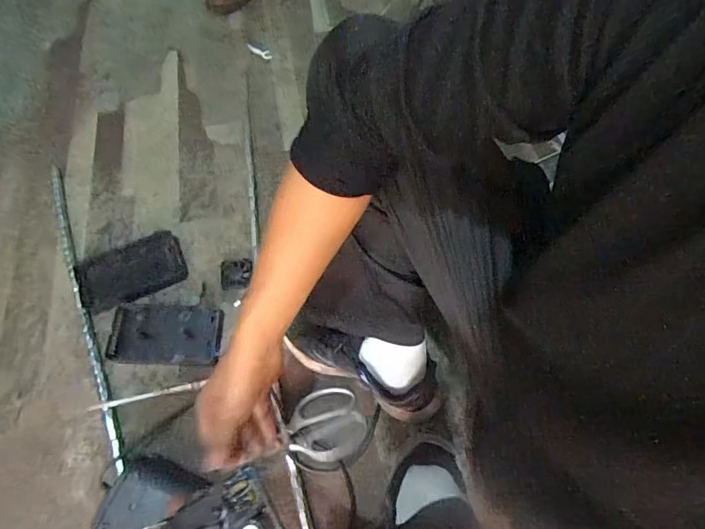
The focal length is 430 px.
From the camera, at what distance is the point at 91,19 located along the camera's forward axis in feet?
3.265

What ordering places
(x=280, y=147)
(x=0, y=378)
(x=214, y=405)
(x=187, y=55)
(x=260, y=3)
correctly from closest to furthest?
1. (x=214, y=405)
2. (x=0, y=378)
3. (x=280, y=147)
4. (x=187, y=55)
5. (x=260, y=3)

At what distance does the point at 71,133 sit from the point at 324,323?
2.379 feet

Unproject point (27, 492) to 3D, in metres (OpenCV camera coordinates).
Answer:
(-0.454, 0.319, 0.607)

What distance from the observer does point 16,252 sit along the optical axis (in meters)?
0.746

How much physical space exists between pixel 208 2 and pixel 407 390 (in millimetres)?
1008

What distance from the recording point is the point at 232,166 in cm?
83.8

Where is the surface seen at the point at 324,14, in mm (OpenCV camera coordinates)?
(-67, -607, 1054)

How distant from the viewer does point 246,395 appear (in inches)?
16.38

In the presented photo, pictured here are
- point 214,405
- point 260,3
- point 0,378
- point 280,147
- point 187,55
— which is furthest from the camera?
point 260,3

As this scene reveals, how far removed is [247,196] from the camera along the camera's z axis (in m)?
0.796

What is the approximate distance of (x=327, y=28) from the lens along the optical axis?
106.0cm

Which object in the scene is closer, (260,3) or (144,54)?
(144,54)

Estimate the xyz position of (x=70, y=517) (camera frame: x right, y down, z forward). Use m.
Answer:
(-0.382, 0.343, 0.589)

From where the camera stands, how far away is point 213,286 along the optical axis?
2.379ft

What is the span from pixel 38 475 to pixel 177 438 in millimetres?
199

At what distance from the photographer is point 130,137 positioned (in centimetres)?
87.8

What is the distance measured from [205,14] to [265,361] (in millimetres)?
932

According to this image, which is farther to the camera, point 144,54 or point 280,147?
point 144,54

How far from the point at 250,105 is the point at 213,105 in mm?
80

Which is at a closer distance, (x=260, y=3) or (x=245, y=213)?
(x=245, y=213)

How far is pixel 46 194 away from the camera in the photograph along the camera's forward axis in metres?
0.813

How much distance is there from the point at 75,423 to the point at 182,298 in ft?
0.757
